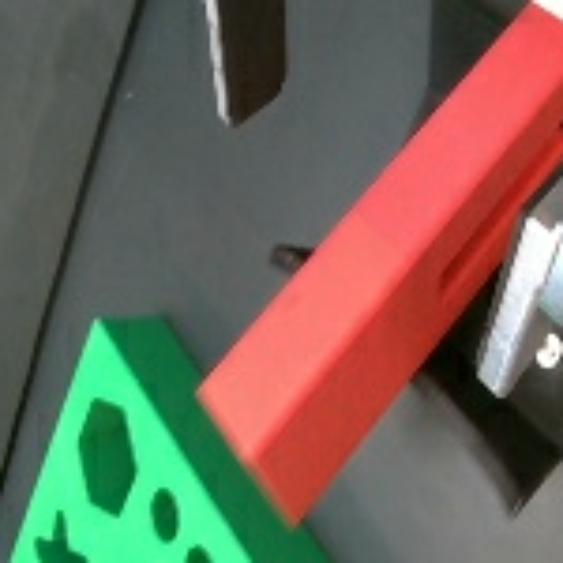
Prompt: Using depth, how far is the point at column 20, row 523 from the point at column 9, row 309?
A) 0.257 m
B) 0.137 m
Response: B) 0.137 m

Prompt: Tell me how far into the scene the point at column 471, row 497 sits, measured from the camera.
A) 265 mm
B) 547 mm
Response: A) 265 mm

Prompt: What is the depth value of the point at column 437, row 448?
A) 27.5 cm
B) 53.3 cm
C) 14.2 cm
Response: A) 27.5 cm

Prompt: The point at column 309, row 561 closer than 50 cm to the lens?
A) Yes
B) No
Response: A) Yes

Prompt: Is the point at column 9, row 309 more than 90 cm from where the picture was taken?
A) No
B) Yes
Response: A) No

